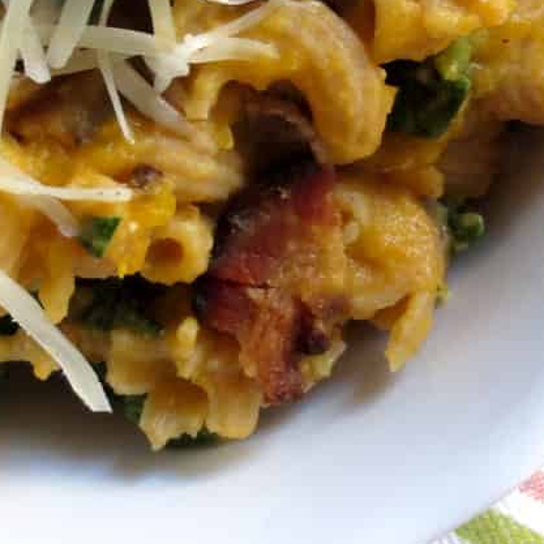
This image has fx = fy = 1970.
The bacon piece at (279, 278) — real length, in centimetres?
About 3 centimetres.
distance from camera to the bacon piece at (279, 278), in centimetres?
24 centimetres.
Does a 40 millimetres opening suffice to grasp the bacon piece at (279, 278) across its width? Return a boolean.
true
